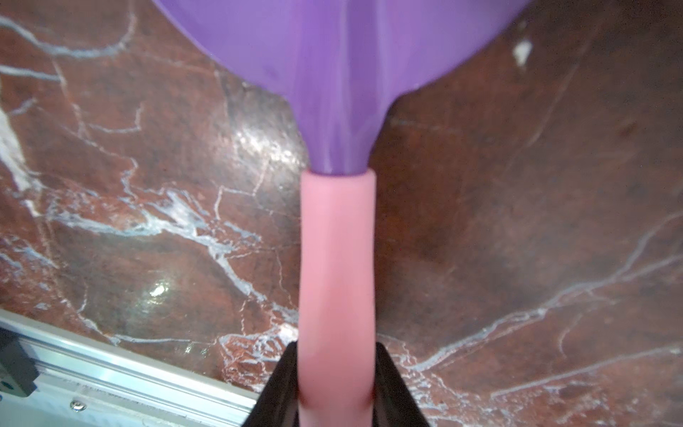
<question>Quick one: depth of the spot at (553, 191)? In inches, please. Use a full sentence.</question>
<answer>The camera is separated from the spot at (553, 191) by 2.4 inches.</answer>
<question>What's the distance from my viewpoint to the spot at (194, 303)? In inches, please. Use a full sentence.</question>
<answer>The spot at (194, 303) appears at a camera distance of 4.1 inches.</answer>
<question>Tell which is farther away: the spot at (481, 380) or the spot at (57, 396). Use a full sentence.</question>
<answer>Of the pair the spot at (481, 380) and the spot at (57, 396), the one farther out is the spot at (57, 396).</answer>
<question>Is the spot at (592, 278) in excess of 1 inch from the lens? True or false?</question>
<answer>true</answer>
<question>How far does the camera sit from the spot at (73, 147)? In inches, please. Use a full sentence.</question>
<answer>The distance between the lens and the spot at (73, 147) is 2.9 inches.</answer>
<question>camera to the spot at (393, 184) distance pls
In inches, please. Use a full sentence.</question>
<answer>Relative to the camera, the spot at (393, 184) sits at a depth of 2.6 inches.</answer>
